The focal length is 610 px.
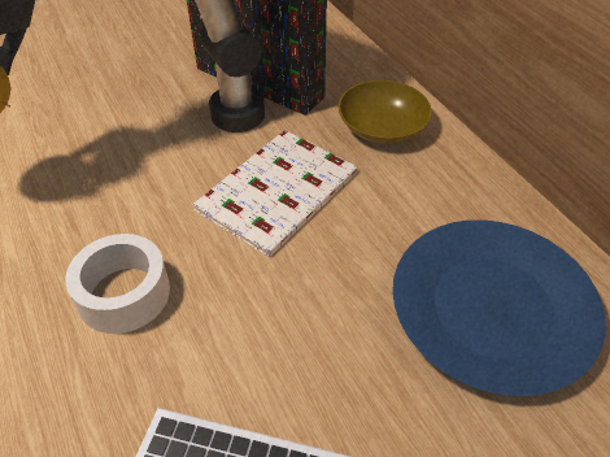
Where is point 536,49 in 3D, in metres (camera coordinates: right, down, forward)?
(0.411, -0.317, 1.061)

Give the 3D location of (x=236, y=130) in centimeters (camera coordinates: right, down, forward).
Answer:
(-10.3, -14.9, 92.3)

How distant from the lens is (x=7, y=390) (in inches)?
25.97

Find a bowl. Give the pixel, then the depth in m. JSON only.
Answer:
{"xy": [384, 111], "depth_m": 0.958}

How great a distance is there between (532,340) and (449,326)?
0.09m

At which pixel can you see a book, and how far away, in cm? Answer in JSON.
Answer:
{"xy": [275, 191], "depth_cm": 83.3}

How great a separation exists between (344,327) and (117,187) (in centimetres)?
38.1

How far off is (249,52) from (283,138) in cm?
13.5

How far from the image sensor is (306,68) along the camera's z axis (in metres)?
0.90

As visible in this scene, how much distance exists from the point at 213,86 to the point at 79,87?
219mm

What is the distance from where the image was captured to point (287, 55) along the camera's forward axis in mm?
894

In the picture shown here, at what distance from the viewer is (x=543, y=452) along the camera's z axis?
610 millimetres

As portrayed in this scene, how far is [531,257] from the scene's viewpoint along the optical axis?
2.479 ft

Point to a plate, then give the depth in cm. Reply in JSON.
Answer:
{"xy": [499, 308], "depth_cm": 71.5}

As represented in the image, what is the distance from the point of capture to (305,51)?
87.0cm

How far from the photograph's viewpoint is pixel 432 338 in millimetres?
681

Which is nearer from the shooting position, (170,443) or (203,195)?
(170,443)

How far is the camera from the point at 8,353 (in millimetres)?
688

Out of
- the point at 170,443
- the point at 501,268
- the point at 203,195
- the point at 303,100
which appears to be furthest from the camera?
the point at 303,100

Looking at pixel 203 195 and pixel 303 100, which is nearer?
pixel 203 195
